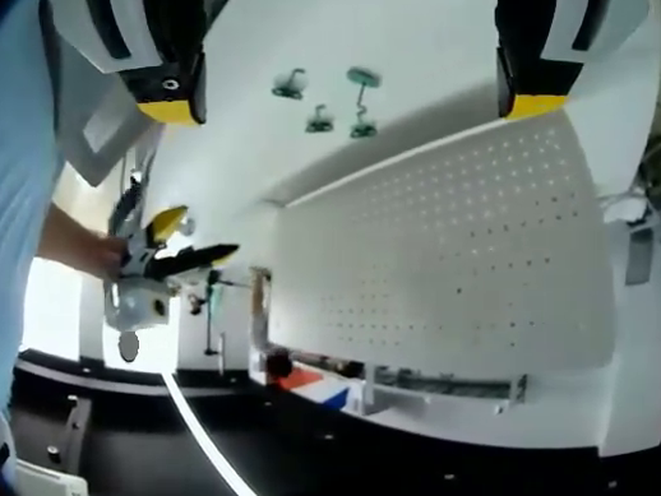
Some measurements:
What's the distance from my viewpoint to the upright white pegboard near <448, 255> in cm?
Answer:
36.9
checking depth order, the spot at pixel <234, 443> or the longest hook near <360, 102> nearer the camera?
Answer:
longest hook near <360, 102>
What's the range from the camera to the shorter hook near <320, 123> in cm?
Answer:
40.1
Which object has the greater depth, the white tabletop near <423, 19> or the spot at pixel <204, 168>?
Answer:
spot at pixel <204, 168>
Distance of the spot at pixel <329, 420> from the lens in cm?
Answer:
340.9
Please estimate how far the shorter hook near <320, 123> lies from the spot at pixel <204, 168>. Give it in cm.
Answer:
30.8
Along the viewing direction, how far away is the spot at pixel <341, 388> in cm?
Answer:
360.6
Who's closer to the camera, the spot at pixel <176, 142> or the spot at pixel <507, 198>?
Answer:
spot at pixel <507, 198>
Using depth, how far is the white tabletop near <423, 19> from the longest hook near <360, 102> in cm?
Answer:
16.2
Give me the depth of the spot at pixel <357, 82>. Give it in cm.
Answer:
30.6
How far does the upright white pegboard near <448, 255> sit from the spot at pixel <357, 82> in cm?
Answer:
27.4
